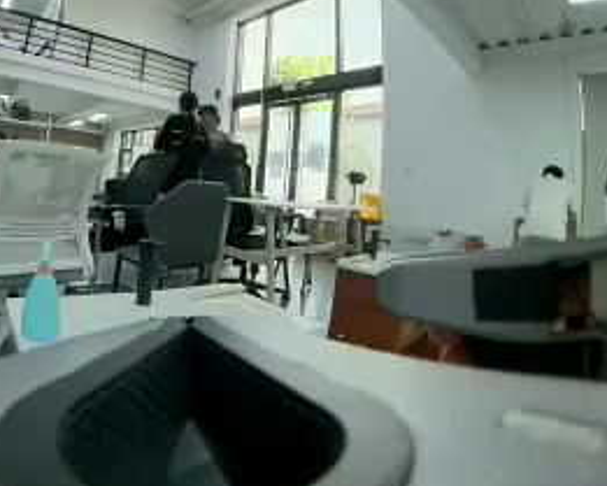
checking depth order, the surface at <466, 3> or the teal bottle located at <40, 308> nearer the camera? teal bottle located at <40, 308>
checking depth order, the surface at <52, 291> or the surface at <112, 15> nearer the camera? surface at <52, 291>
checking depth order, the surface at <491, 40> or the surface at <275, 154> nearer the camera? surface at <491, 40>
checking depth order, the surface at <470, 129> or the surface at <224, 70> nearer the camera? surface at <470, 129>
